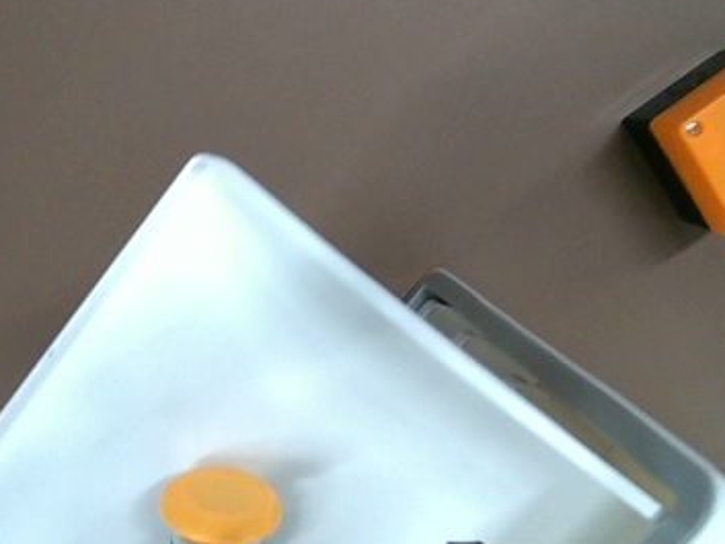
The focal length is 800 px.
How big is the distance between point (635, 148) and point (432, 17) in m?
0.142

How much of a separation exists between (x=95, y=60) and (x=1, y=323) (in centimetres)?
16.5

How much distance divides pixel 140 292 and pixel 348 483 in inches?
3.66

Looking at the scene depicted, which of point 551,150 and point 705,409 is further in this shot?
point 705,409

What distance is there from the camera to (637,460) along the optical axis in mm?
246

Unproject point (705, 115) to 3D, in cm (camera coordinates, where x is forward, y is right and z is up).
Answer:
(42.1, 17.1, 7.9)

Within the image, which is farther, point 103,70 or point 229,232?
point 103,70

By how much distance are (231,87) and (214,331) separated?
23.2 cm

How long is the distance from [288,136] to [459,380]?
0.781ft

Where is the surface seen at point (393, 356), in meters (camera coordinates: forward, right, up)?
(0.253, 0.009, -0.026)

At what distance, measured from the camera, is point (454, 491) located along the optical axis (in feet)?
0.873

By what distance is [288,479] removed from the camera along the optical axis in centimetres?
26.1

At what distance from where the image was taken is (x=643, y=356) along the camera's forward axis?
51.6cm

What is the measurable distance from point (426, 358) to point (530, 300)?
0.847ft

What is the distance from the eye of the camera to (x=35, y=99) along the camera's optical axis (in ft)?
1.393

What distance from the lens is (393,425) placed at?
260mm

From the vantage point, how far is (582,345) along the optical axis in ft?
1.667

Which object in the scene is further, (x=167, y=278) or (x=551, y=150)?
(x=551, y=150)

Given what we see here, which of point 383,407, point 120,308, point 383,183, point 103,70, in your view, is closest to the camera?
point 120,308

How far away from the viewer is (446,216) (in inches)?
18.75

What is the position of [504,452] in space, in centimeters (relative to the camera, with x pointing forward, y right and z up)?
(25.8, 4.4, -5.7)

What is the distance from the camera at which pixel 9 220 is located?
1.437 feet

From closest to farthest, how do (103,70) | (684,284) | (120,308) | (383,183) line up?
1. (120,308)
2. (103,70)
3. (383,183)
4. (684,284)
